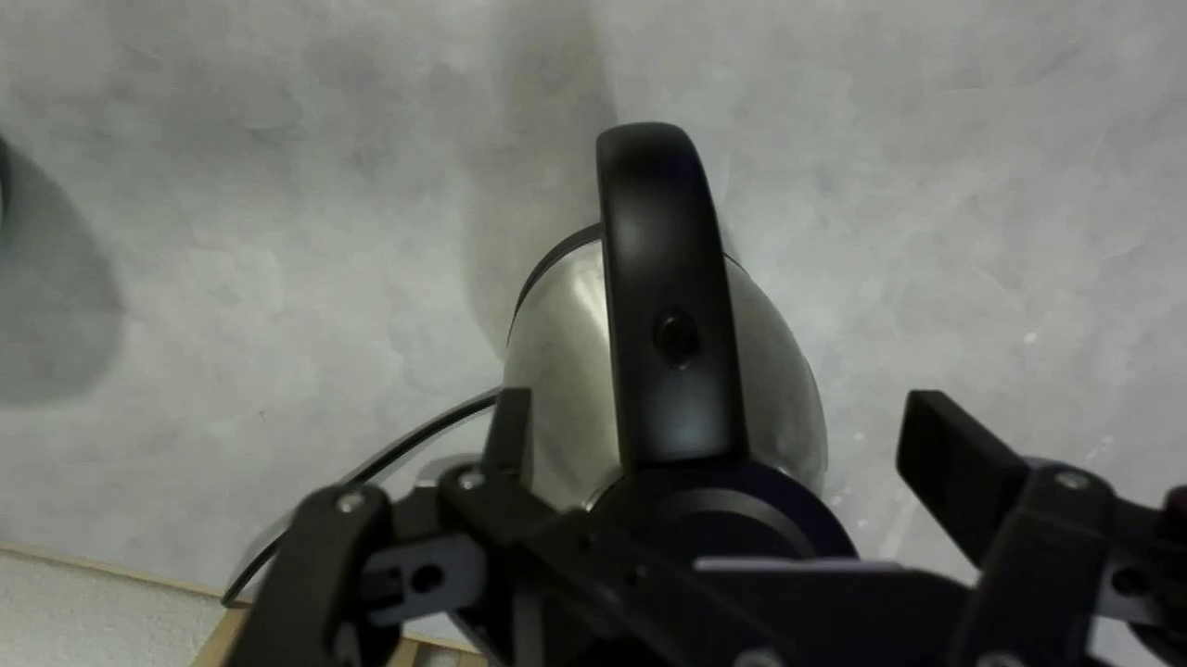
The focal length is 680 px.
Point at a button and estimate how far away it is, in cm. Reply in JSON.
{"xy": [677, 338], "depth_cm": 20.4}
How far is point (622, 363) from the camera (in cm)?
20.4
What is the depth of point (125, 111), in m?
0.391
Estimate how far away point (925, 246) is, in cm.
42.9
